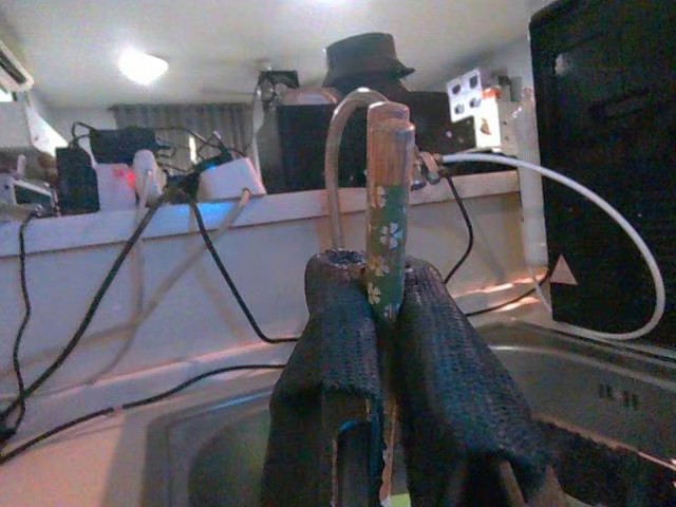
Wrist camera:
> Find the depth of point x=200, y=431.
44.1 cm
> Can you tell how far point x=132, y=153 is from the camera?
53.0 cm
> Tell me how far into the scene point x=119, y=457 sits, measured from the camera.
40.7 cm
